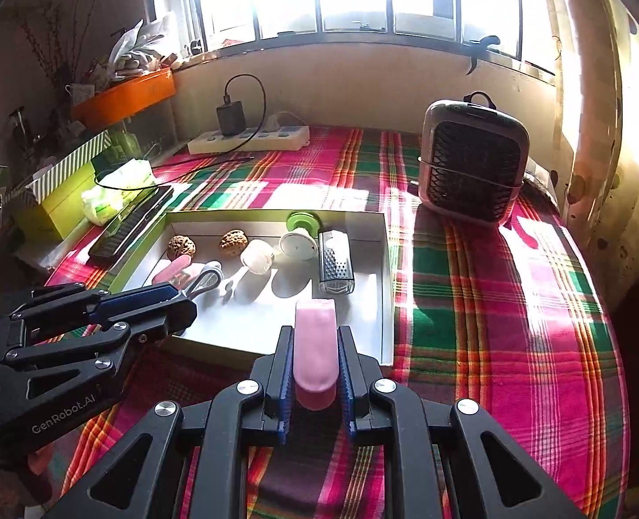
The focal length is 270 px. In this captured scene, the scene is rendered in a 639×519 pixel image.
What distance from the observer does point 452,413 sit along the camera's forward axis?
0.212 ft

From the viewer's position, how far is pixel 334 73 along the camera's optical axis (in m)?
0.460

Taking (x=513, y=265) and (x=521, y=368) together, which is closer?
(x=521, y=368)

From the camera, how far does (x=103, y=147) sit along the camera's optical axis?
1.267 feet

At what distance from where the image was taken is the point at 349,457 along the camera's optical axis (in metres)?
0.133

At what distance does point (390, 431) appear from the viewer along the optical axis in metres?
0.064

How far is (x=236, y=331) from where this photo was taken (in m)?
0.202

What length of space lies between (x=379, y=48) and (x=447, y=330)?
0.513 m

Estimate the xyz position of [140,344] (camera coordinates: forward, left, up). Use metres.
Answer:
(0.108, 0.088, -0.042)

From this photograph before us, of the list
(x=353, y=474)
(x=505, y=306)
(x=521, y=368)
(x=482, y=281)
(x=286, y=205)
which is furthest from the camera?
(x=286, y=205)

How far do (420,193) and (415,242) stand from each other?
0.223 ft

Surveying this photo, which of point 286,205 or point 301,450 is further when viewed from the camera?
point 286,205

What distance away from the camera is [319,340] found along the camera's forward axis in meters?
0.104

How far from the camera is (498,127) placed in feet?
0.646

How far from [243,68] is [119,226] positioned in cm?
43.2

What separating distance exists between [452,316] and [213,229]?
25.3 centimetres

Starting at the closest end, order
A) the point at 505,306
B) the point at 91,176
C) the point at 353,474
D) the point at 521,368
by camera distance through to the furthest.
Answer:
the point at 353,474 → the point at 521,368 → the point at 505,306 → the point at 91,176

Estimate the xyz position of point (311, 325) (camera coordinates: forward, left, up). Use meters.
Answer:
(0.110, 0.003, -0.027)

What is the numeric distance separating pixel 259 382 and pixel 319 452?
97 millimetres

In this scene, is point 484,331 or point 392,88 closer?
point 484,331

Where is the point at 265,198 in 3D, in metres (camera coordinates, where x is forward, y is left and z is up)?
(0.340, 0.069, 0.080)

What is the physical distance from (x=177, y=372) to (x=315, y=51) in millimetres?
582

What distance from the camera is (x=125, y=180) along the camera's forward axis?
361 millimetres
